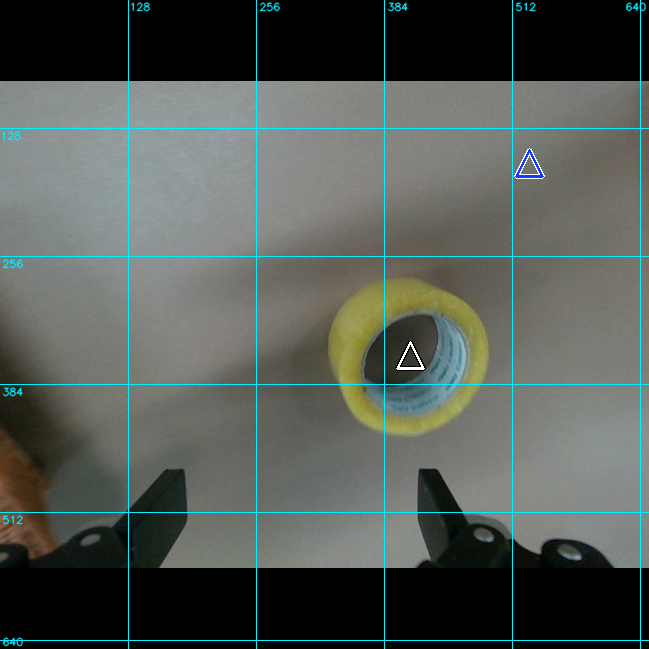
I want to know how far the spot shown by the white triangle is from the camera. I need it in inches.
~12.7 inches
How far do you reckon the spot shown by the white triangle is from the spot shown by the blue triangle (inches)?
~6.8 inches
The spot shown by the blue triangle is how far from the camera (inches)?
~11.6 inches
